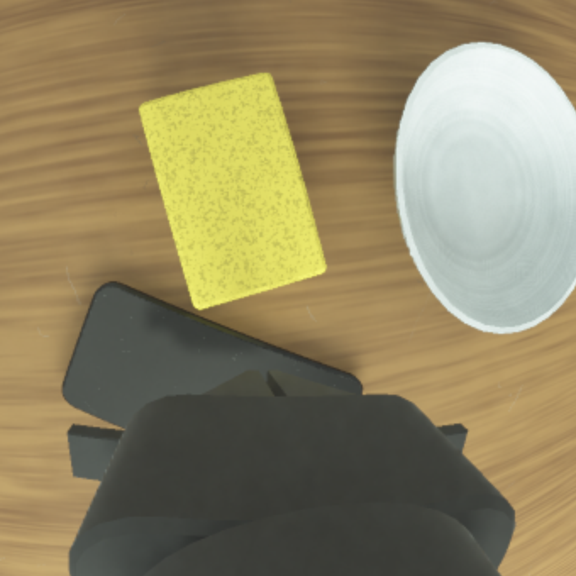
which farther the bowl at 495,187 vs the sponge at 232,188: the bowl
range to the spot at 48,571: 199 mm
estimated 3D distance, the spot at 544,226 to the phone at 166,356: 229 mm
the phone at 166,356 or the spot at 510,280 nearer camera: the phone at 166,356
estimated depth of the spot at 26,532: 192 mm
nearer to lens (the spot at 542,524 / the spot at 544,226): the spot at 544,226
